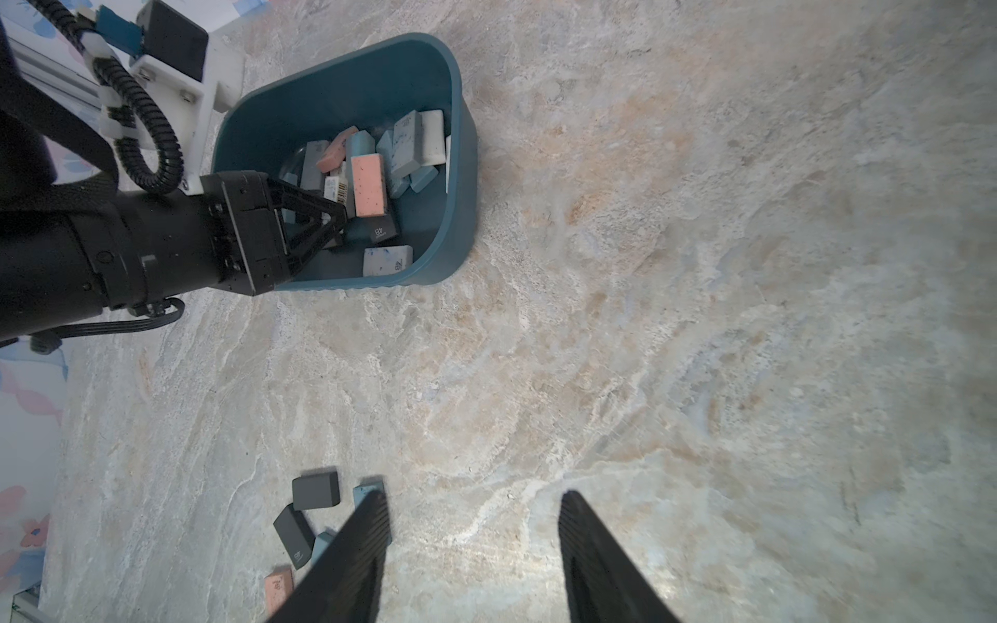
how far and which way, in camera directions (left/right, up/down, forward/back), is the dark teal storage box at (x=400, y=76) from the grey eraser at (x=406, y=157)?

Left 0.6 cm; up 5.9 cm; forward 0.3 cm

Should a helper move the speckled pink eraser at (x=368, y=165) left or right, as seen here, to put it in line with the gripper?

Right

Considering only down and up in the image, which one backs the gripper off from the speckled pink eraser at (x=368, y=165)?

Down

Would the fingertips stop short of being level with the speckled pink eraser at (x=368, y=165) if the gripper moved 10 cm the way it points?

Yes

